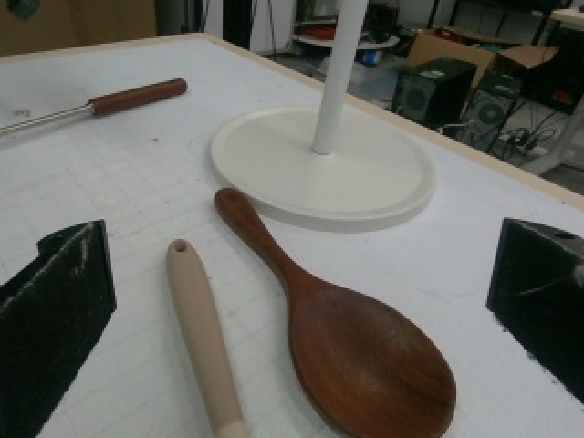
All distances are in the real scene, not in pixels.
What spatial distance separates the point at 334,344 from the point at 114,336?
4.64 inches

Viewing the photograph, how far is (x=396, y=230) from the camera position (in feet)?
1.020

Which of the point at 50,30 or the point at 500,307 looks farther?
the point at 50,30

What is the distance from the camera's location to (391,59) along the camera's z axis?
9.683 ft

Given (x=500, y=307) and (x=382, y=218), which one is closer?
(x=500, y=307)

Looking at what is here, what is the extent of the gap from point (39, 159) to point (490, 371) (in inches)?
14.68

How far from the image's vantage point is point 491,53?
215.5cm

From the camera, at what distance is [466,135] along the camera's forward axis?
1643 millimetres

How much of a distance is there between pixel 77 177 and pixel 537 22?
119.86 inches

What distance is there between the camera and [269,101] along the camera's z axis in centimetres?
49.1

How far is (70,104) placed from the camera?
0.424m

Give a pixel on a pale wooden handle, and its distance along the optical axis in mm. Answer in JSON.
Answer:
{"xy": [201, 333], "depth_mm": 200}

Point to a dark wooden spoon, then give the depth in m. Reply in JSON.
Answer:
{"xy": [344, 351], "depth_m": 0.203}

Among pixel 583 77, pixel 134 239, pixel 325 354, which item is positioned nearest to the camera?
pixel 325 354

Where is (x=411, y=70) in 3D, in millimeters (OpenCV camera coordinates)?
(468, -588, 1608)

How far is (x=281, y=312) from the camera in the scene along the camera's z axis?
0.235m

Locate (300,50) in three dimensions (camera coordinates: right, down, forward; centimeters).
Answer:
(5.2, -118.0, 277.9)

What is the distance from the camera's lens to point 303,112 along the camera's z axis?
0.445 metres

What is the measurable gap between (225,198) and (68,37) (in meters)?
1.793
